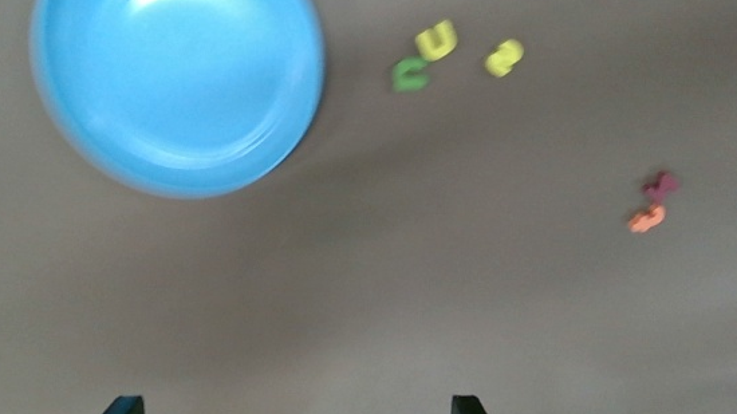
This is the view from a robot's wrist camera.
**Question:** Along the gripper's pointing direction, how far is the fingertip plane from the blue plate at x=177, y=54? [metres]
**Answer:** 0.232 metres more.

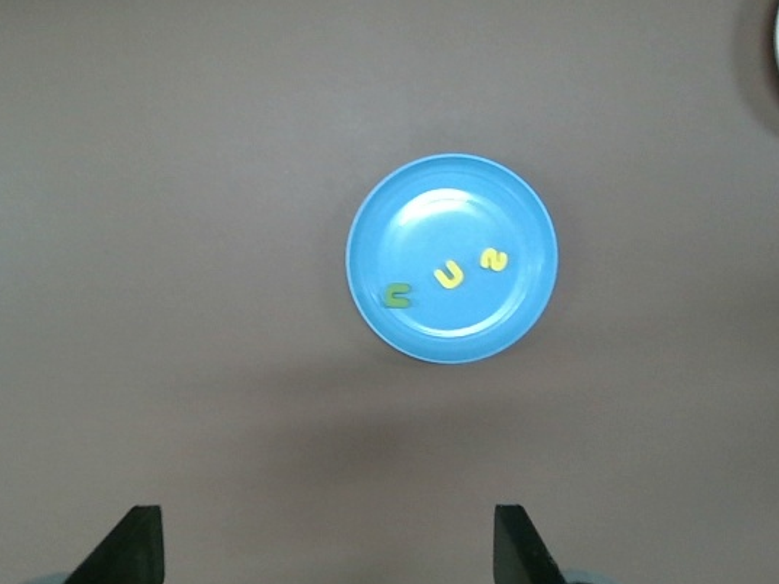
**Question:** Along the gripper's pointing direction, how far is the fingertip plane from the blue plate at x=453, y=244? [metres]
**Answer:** 0.388 metres more.

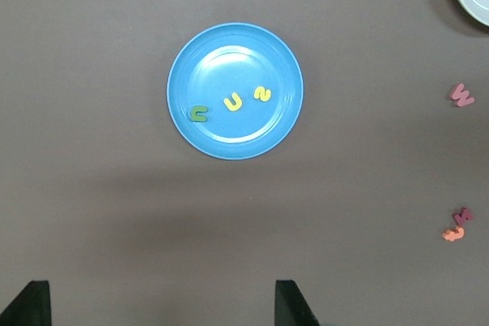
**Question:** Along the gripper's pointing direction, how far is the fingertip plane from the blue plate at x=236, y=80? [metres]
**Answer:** 0.415 metres more.

